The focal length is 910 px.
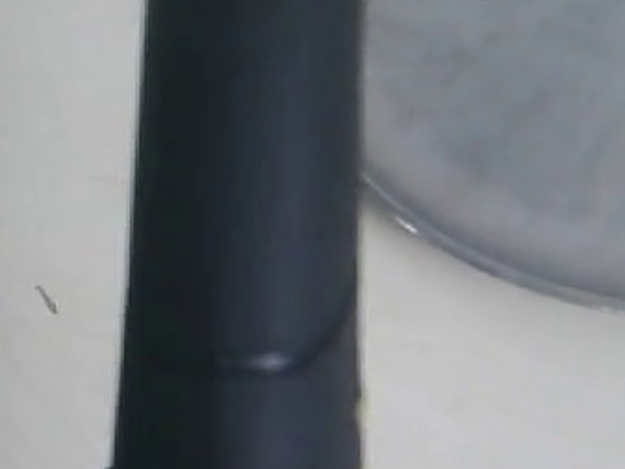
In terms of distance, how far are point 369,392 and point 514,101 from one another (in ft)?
0.334

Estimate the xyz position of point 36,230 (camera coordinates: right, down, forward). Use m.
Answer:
(-0.102, -0.002, 0.331)

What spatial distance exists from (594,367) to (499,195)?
0.058 metres

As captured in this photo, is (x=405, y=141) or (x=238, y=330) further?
(x=405, y=141)

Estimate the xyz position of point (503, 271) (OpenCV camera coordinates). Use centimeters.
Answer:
(5.5, 1.1, 27.1)

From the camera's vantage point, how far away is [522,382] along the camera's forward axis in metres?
0.264

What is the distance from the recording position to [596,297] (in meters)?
0.262

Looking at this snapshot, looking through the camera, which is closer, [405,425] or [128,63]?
[405,425]

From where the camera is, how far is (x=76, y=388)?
0.993 feet

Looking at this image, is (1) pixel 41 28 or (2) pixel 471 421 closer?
(2) pixel 471 421

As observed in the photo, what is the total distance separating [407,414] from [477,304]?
0.039 metres

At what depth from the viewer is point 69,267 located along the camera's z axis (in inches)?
12.64

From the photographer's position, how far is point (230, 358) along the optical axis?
3.11 inches

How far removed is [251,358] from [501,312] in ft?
0.669

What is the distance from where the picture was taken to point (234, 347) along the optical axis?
0.260 feet

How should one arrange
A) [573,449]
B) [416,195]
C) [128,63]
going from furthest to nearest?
[128,63]
[416,195]
[573,449]

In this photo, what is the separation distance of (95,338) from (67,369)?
1.4 centimetres

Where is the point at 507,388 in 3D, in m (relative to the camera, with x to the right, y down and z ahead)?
(0.055, 0.044, 0.265)

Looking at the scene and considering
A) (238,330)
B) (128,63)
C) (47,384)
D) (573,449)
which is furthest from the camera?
(128,63)

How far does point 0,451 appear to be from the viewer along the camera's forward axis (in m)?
0.301

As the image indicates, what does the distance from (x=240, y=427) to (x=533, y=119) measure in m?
0.233

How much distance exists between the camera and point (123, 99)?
343mm

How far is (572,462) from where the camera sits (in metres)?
0.253
